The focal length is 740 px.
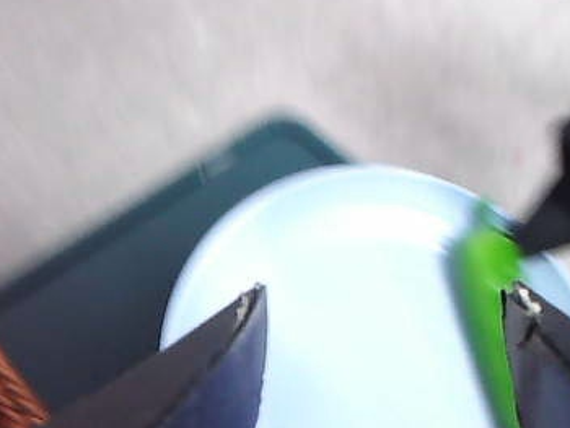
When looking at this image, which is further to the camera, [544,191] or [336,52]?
[336,52]

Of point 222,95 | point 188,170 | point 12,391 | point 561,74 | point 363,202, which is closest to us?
point 12,391

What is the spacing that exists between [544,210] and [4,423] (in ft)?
0.876

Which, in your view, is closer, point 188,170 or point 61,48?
point 188,170

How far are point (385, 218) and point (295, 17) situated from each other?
0.925 ft

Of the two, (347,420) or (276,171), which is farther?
(276,171)

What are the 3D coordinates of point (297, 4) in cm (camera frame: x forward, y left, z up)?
(62.6, -1.0, 18.0)

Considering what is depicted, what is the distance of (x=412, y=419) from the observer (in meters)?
0.343

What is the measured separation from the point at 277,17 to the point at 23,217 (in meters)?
0.258

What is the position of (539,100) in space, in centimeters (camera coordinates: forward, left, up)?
(58.3, -20.9, 9.3)

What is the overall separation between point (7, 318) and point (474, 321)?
0.857 ft

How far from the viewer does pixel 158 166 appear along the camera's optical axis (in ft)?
1.702

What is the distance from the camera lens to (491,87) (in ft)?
1.930

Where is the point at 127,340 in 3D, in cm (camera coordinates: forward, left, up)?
(44.3, 8.7, -7.1)

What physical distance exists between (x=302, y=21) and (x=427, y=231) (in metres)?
0.284

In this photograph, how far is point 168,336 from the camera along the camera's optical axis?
0.346m

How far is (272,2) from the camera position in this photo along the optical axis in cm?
62.5

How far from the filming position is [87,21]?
1.942ft

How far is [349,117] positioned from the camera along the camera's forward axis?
558mm

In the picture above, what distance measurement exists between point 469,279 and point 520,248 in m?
0.030

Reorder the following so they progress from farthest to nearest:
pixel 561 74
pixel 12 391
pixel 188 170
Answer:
pixel 561 74, pixel 188 170, pixel 12 391

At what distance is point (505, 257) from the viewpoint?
36.0 centimetres

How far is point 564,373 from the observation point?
97 millimetres
